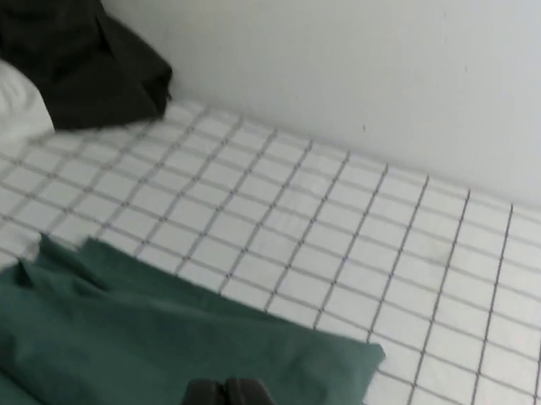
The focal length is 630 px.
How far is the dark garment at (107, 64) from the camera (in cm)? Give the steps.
True size ≈ 19.1 cm
Opposite edges: (12, 64), (168, 64)
Size in the image = 168 − 12 = 156 px
Distance from the camera = focal length × true size / size in the image = 630 × 19.1 / 156 = 77.1 cm
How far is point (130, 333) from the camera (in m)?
0.524
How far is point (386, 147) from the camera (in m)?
0.760
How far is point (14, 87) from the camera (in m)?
0.748
